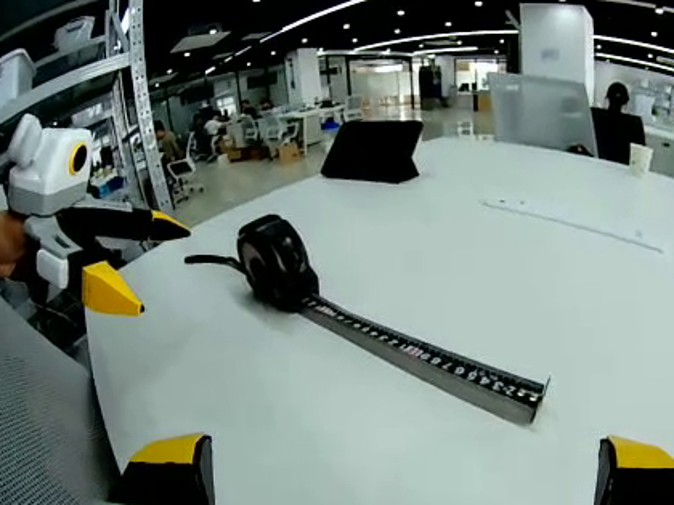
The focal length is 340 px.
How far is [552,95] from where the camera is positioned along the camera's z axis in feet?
3.219

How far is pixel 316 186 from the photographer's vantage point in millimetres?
783

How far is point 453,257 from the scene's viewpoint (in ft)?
1.207

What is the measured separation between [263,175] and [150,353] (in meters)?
4.108

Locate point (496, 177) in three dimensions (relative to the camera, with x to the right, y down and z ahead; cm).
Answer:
(31.8, -15.9, 62.5)

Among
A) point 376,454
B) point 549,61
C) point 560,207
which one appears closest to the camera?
point 376,454

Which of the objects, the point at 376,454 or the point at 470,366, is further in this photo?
the point at 470,366

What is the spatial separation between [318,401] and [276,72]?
22.617ft

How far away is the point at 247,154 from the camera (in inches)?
213.65

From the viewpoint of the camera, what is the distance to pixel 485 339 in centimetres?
24.7

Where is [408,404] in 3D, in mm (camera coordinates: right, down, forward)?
(45, 104, 210)

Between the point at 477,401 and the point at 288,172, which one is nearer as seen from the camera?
the point at 477,401

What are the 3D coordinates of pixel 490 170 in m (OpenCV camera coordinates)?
(0.323, -0.182, 0.665)

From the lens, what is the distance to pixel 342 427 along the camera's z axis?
0.668 feet

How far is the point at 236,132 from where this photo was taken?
5460mm

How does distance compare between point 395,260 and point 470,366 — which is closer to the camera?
point 470,366

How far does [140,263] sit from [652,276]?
2.617 feet

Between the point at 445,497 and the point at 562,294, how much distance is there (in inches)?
8.98

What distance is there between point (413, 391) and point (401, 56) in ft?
20.109

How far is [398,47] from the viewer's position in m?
5.091

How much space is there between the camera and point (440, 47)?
15.898ft

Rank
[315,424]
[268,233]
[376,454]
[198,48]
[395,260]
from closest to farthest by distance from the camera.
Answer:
1. [376,454]
2. [315,424]
3. [268,233]
4. [395,260]
5. [198,48]

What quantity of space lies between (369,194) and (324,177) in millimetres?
246
